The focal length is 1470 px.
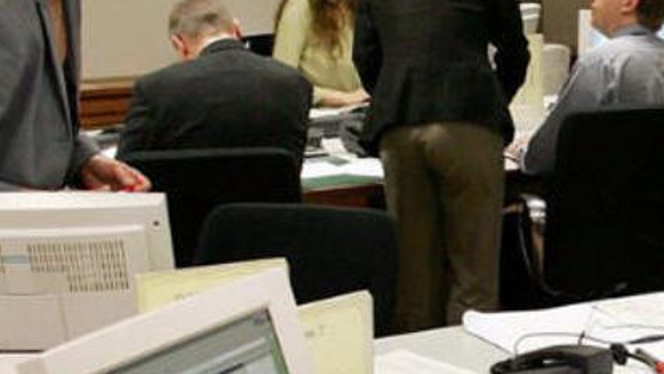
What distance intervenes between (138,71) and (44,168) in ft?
14.0

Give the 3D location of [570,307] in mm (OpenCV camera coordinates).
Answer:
(491, 249, 3009)

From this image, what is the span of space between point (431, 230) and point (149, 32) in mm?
2790

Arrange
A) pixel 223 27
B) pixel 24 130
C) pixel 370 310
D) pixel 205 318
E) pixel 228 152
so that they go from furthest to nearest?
pixel 223 27 > pixel 228 152 > pixel 24 130 > pixel 370 310 > pixel 205 318

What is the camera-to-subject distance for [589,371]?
7.98ft

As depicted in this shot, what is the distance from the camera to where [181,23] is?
170 inches

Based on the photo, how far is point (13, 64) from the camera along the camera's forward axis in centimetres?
256

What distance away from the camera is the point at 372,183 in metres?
4.60

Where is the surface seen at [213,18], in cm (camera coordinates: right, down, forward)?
(-33, -48, 421)

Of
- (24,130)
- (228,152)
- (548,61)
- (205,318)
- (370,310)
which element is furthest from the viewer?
(548,61)

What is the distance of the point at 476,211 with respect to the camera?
176 inches

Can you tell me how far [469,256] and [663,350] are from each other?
181 centimetres

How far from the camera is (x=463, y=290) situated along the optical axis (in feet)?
14.9

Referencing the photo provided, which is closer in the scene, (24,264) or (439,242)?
(24,264)

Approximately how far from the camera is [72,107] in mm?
2780

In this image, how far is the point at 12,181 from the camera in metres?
2.65

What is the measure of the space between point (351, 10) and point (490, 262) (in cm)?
165

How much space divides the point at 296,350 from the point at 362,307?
38 centimetres

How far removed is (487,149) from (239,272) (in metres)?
2.45

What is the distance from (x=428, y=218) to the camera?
4513mm

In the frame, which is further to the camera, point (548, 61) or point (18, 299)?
point (548, 61)

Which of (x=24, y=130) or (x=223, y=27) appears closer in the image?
(x=24, y=130)

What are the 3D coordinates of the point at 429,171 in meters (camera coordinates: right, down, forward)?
(0.29, -0.05, 4.44)
